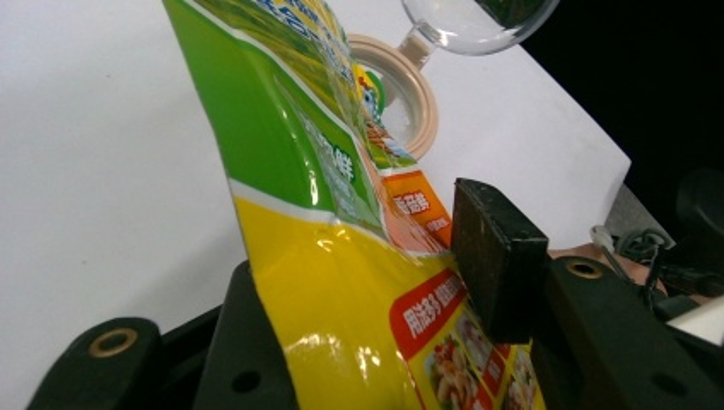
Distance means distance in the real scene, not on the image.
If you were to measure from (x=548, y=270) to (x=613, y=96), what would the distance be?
97.3 cm

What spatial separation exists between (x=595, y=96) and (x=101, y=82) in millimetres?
966

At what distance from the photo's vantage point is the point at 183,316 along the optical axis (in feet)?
0.666

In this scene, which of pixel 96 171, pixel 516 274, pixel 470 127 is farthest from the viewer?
pixel 470 127

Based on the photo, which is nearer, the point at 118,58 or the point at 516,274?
the point at 516,274

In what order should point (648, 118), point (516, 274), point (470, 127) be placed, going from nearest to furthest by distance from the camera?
1. point (516, 274)
2. point (470, 127)
3. point (648, 118)

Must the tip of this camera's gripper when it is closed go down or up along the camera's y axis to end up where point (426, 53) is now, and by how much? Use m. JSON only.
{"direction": "up", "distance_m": 0.091}

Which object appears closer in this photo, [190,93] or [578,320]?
[578,320]

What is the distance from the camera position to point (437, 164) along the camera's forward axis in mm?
310

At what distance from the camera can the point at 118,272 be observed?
0.199m

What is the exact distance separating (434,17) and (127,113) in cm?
19.3

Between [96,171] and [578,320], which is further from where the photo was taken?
[96,171]

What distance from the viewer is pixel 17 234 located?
0.188m

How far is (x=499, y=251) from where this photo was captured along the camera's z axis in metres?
0.076

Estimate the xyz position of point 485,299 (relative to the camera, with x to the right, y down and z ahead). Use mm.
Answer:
(28, 22, 83)

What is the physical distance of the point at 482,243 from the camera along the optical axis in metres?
0.086

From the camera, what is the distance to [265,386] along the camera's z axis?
0.169 ft

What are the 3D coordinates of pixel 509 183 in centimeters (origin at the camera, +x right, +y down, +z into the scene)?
(13.5, -1.9, 33.2)

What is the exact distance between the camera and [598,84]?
2.724 ft

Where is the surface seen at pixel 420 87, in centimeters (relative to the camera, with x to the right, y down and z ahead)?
(3.4, -6.5, 20.5)

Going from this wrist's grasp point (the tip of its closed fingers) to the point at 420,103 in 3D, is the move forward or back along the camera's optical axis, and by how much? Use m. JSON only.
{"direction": "forward", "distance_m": 0.091}

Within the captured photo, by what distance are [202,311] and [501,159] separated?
275mm

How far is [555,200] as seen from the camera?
1.140 feet

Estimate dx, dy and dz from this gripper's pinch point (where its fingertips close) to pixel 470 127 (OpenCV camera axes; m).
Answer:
(0.091, -0.077, 0.226)

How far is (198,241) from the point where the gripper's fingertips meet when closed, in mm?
152

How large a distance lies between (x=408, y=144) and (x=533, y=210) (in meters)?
0.196

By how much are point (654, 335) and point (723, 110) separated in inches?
40.94
